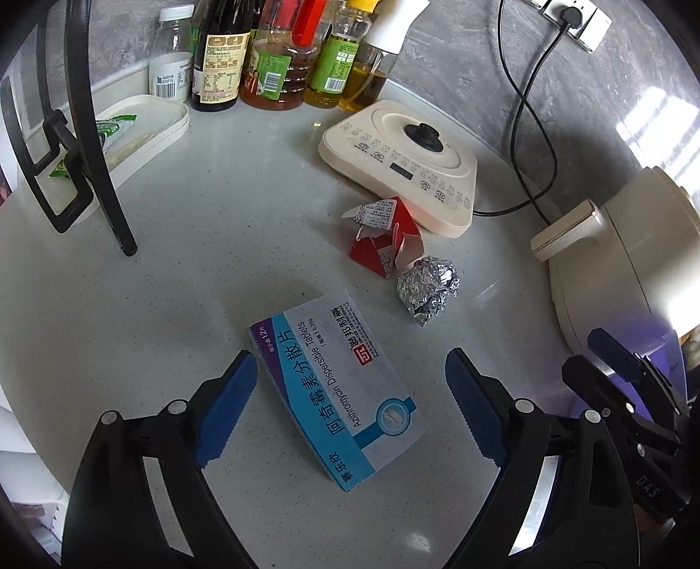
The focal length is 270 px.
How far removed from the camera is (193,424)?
0.062m

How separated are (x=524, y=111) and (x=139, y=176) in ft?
1.598

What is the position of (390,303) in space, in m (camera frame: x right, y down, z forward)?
(0.031, 0.017, 0.201)

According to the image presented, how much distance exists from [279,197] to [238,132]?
10.8cm

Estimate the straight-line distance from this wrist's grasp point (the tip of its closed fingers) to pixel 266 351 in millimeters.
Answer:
43

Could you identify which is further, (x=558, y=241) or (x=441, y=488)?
(x=558, y=241)

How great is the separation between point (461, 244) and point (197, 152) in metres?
0.284

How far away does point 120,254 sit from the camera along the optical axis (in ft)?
0.458

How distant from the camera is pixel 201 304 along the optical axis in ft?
0.494

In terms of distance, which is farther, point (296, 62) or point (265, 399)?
point (296, 62)

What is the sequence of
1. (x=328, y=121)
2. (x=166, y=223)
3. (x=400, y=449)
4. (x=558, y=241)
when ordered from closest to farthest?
1. (x=400, y=449)
2. (x=166, y=223)
3. (x=558, y=241)
4. (x=328, y=121)

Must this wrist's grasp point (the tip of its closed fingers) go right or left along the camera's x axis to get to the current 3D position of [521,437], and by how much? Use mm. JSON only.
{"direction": "right", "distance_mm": 48}

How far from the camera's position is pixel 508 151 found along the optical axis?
1.114ft

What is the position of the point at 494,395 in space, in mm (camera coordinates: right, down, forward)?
(48, 38, 74)

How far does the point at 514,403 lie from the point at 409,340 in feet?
0.405

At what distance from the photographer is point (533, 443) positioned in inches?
1.98

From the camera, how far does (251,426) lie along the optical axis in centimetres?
12.8

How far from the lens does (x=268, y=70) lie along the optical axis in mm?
224

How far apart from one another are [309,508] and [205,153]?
29.3cm

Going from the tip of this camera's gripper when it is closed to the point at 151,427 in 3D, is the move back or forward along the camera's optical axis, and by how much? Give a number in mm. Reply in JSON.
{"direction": "back", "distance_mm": 74}

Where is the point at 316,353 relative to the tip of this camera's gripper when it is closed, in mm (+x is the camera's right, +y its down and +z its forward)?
(-17, 4, 9)

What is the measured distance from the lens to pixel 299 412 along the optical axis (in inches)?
4.79

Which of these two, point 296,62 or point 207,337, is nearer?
point 207,337

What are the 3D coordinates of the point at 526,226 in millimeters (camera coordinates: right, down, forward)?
(288, -89, 364)

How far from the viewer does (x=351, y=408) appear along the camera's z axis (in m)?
0.131

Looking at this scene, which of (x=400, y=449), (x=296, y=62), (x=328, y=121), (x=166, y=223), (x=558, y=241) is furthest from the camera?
(x=328, y=121)

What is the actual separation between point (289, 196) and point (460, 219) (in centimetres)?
16.1
